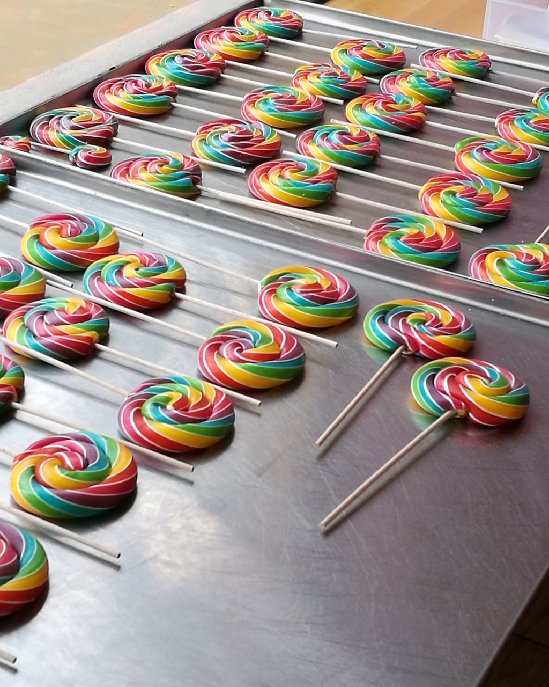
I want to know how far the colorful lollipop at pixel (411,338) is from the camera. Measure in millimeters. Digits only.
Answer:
790
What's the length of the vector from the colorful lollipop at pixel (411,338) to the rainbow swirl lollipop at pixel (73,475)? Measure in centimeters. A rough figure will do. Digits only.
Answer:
22
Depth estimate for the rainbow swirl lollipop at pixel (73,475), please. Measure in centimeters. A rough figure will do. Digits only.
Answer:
69
